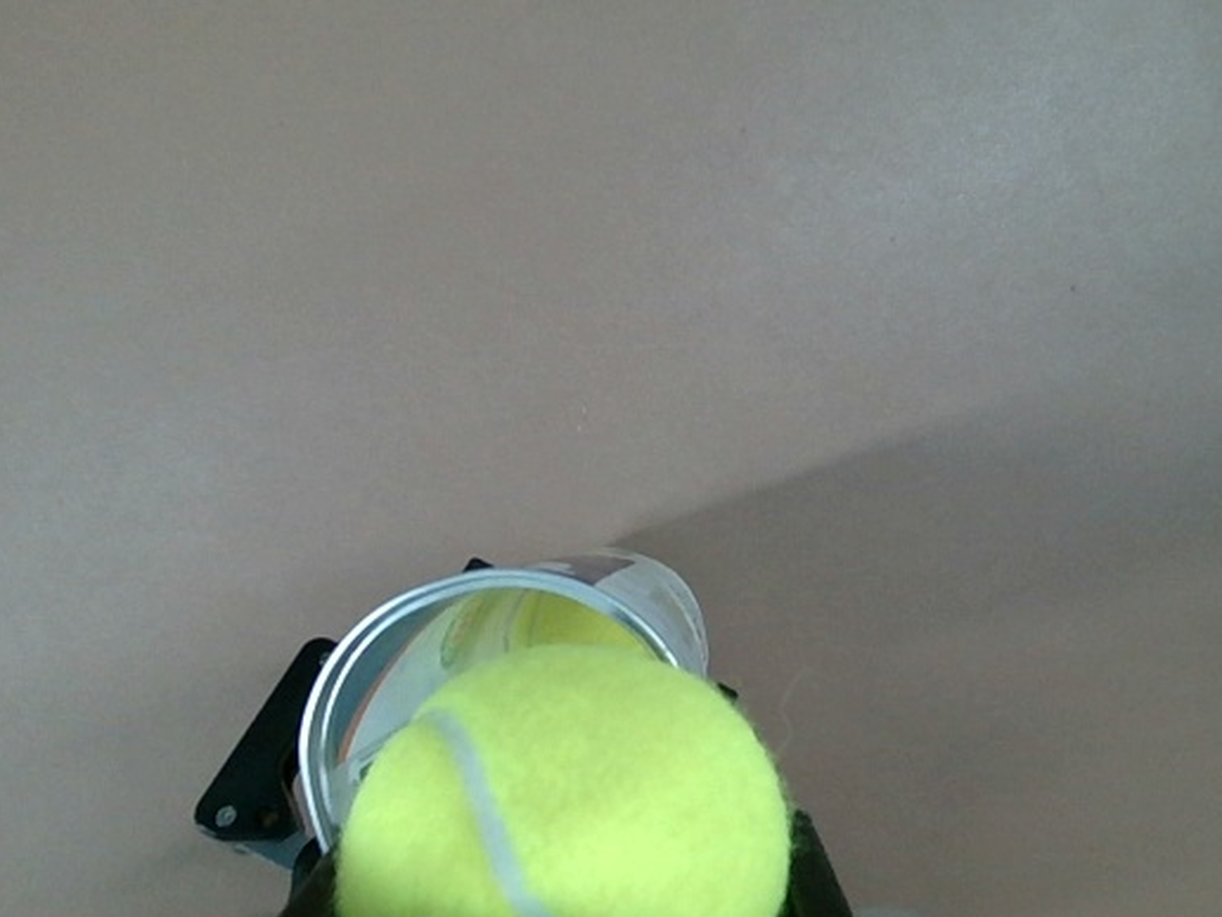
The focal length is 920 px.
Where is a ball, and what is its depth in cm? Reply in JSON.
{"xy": [564, 856], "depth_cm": 11.8}
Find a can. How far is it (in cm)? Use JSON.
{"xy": [605, 595], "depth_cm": 15.8}
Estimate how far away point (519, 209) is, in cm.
35.7
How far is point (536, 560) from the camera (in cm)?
37.5
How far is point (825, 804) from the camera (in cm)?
38.3
